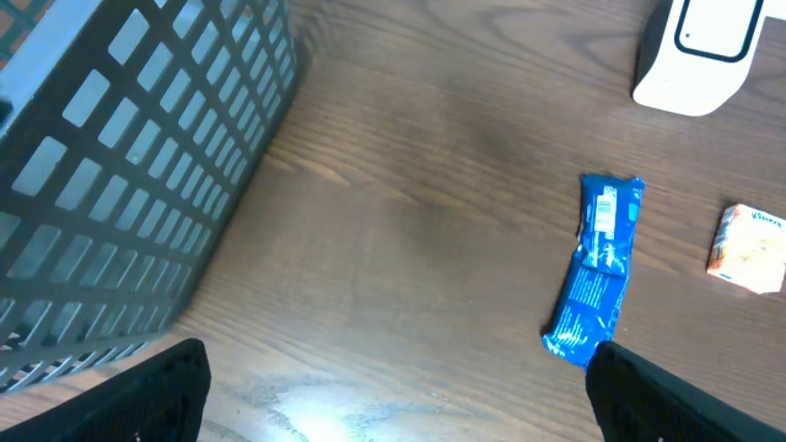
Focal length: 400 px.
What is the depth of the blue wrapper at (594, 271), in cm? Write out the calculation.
Actual size ≈ 18.8 cm
Edge pixels: (572, 362), (617, 179)
Apparent size = √((617 - 572)² + (362 - 179)²) = 188 px
Depth = focal length × actual size / apparent size = 400 × 18.8 / 188 = 40.0 cm
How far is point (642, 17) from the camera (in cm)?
48.1
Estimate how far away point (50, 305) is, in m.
0.205
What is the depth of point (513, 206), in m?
0.417
